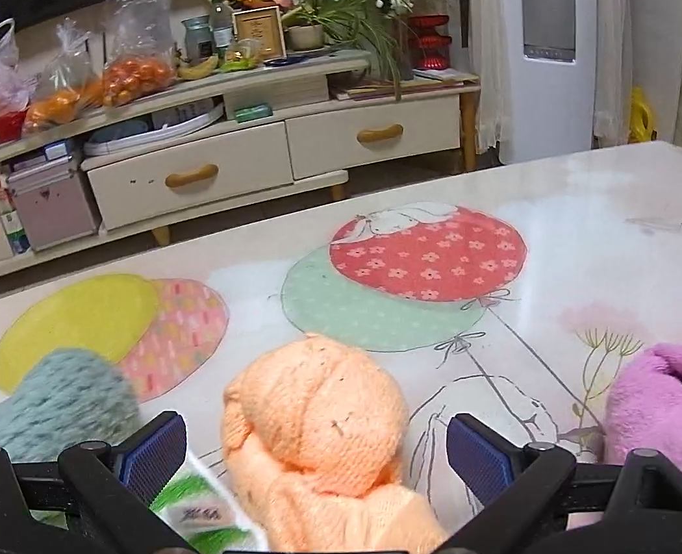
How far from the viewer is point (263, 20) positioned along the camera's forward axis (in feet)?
3.378

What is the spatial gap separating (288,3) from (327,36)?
0.427 feet

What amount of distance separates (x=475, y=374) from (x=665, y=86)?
1380 millimetres

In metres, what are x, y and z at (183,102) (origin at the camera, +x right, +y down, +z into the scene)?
(-0.338, -0.386, 0.974)

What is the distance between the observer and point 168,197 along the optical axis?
1055 millimetres

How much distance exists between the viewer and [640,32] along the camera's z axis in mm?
1050

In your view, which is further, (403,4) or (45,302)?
(403,4)

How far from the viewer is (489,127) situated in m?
1.223

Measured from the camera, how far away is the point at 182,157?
1.021 metres

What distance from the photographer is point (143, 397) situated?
0.205 m

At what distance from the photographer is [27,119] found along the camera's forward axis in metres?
0.833

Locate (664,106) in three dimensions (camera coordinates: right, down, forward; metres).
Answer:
(0.927, -0.518, 1.107)

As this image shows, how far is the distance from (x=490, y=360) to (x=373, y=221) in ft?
0.557

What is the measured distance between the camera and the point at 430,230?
32.7 cm

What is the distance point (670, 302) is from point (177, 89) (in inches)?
39.31

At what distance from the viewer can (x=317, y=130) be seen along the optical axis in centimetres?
111.9

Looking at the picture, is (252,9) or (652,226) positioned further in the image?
(252,9)

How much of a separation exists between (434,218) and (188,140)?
0.817 meters

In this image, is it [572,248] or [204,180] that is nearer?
[572,248]

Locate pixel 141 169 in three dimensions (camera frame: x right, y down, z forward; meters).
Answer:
(-0.439, -0.246, 0.997)

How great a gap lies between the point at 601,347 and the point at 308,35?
1098 millimetres
